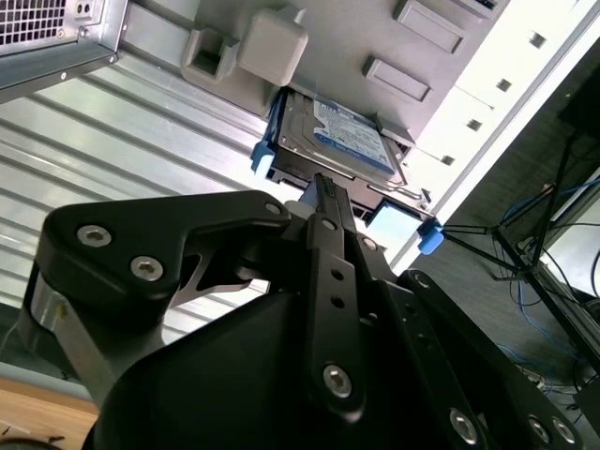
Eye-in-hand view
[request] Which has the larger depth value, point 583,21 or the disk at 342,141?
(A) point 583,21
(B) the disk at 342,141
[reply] (A)
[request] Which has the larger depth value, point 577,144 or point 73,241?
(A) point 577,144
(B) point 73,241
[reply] (A)
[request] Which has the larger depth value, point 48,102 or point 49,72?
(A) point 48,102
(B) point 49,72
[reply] (A)
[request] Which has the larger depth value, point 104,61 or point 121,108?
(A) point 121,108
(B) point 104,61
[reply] (A)
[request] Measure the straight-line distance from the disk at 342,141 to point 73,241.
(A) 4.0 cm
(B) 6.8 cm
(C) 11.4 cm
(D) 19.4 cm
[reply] (D)
